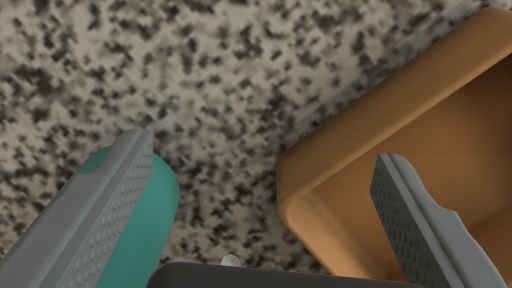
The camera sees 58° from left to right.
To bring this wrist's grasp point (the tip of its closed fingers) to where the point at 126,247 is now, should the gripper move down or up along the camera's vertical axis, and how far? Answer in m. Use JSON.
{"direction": "down", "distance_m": 0.033}

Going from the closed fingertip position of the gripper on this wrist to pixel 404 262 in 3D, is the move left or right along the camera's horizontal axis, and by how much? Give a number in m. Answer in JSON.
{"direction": "right", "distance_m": 0.039}

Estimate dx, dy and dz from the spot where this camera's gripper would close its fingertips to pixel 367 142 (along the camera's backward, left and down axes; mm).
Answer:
(-28, -45, -7)

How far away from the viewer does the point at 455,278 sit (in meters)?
0.103

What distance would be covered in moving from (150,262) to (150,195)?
34 mm

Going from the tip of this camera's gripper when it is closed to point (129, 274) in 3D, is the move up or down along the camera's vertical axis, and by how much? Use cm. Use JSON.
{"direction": "down", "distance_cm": 4.1}

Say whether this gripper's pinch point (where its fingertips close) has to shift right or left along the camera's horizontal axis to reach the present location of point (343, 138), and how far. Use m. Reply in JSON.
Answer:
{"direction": "right", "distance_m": 0.038}

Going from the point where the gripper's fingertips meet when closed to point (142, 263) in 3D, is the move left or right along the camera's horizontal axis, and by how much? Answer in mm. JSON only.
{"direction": "left", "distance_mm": 47}

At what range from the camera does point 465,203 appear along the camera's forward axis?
0.265 m

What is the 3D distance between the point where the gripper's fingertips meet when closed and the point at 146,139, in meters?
0.043

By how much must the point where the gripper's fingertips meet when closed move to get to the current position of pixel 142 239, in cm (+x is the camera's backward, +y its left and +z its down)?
(-1.8, 4.9, 3.2)

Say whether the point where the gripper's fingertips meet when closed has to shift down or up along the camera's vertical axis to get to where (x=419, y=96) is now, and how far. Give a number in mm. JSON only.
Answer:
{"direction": "up", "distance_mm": 27}

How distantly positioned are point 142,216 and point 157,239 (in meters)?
0.013

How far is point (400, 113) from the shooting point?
0.642ft

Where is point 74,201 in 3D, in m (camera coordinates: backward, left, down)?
(-0.115, 0.046, 0.015)

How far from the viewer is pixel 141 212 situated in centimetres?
19.6

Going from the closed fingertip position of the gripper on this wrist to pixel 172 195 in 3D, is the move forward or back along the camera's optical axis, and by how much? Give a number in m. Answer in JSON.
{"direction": "forward", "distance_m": 0.065}

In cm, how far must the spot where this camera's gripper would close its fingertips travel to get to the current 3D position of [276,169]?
8.0

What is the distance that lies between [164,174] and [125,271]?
0.074m

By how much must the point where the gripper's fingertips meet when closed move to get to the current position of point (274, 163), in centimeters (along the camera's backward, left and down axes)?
(-9.3, -0.8, 0.4)
